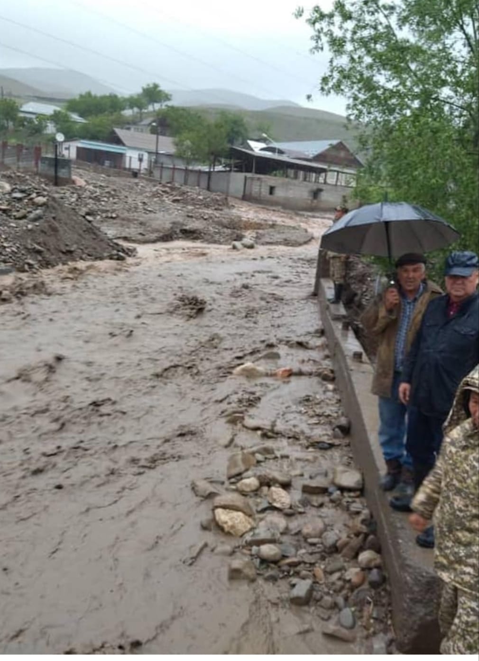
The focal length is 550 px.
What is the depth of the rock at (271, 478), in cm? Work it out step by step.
Endpoints: (256, 476), (291, 480)
Physical size ≈ 29.9 cm
Size in pixels = √((291 - 256)² + (480 - 476)²) = 35 px
Distance from the camera = focal length × physical size / size in pixels = 550 × 29.9 / 35 = 469.9 cm
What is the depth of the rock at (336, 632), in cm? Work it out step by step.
Endpoints: (322, 629), (356, 638)
Physical size ≈ 19.8 cm
Size in pixels = √((356 - 322)² + (638 - 629)²) = 35 px
Distance from the camera = focal length × physical size / size in pixels = 550 × 19.8 / 35 = 311.1 cm
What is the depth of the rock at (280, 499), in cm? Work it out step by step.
Endpoints: (267, 498), (291, 498)
Physical size ≈ 18.8 cm
Size in pixels = 291 - 267 = 24 px
Distance from the camera = focal length × physical size / size in pixels = 550 × 18.8 / 24 = 430.8 cm
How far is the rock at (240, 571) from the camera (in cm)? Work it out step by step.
Endpoints: (228, 570), (256, 570)
Physical size ≈ 18.3 cm
Size in pixels = 256 - 228 = 28 px
Distance from the camera = focal length × physical size / size in pixels = 550 × 18.3 / 28 = 359.5 cm
